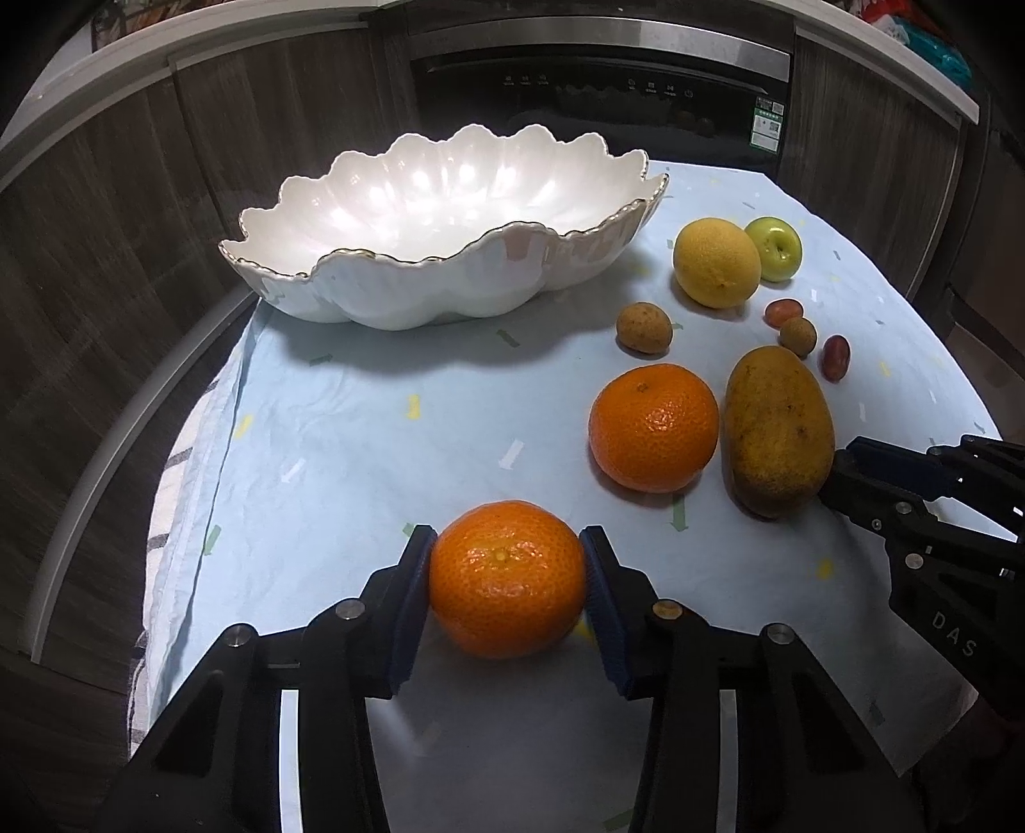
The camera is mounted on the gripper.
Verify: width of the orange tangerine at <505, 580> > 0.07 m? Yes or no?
No.
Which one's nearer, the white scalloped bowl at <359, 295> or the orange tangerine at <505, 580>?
The orange tangerine.
